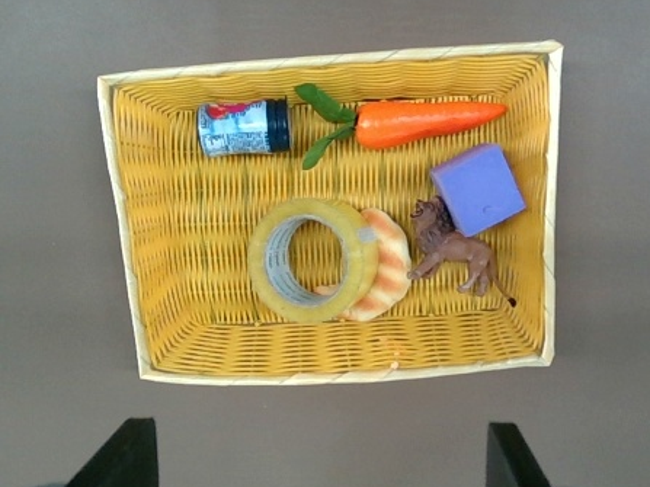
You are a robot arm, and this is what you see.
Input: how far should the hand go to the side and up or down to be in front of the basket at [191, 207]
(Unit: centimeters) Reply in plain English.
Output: About 15.5 centimeters to the left and 3.7 centimeters up.
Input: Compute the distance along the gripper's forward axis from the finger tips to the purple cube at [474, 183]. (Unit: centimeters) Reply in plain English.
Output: The purple cube at [474, 183]: 33.4 centimeters.
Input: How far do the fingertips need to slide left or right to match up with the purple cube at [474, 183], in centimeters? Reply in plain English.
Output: It's 11.0 centimeters to the right.
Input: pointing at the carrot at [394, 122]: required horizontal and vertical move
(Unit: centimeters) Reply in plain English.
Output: I'd say 4.1 centimeters to the right and 11.6 centimeters up.
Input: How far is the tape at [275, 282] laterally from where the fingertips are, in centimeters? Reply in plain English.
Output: I'd say 6.7 centimeters to the left.
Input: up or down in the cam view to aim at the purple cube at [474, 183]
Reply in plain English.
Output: It has to go up to point at the purple cube at [474, 183].
